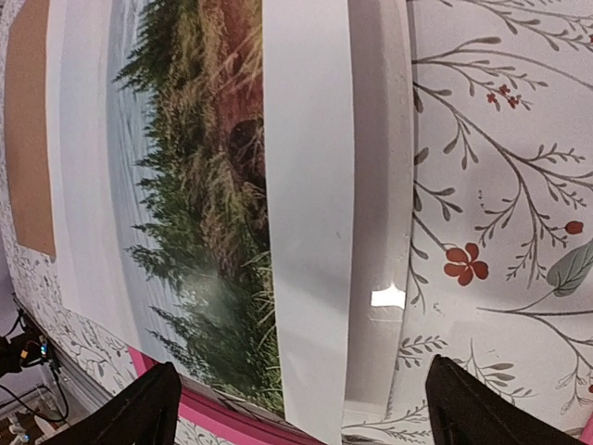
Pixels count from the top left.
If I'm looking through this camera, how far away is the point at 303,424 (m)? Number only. 0.141
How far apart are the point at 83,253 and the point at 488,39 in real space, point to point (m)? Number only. 0.297
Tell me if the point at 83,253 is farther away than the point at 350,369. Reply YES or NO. YES.
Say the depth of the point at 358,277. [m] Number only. 0.138
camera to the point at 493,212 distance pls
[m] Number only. 0.106
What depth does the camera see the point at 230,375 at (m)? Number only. 0.163
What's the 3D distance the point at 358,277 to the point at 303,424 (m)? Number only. 0.084
